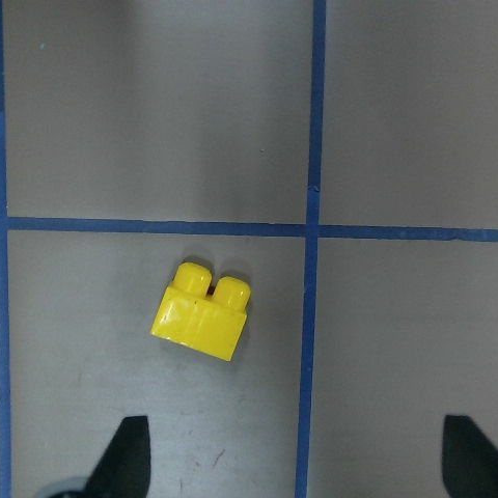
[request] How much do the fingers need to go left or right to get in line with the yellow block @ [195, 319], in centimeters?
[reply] Maybe 6.3 centimeters left.
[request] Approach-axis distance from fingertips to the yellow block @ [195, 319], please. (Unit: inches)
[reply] About 7.5 inches, forward only.
